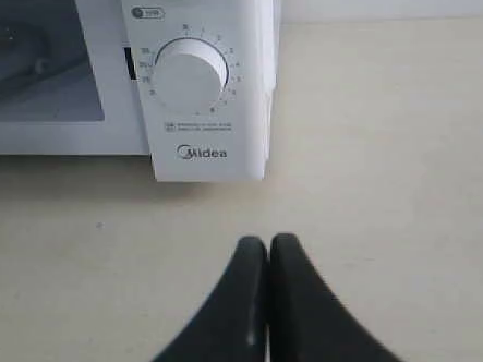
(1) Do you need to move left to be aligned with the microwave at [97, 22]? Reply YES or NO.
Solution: YES
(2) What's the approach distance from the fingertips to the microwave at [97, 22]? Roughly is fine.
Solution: 25cm
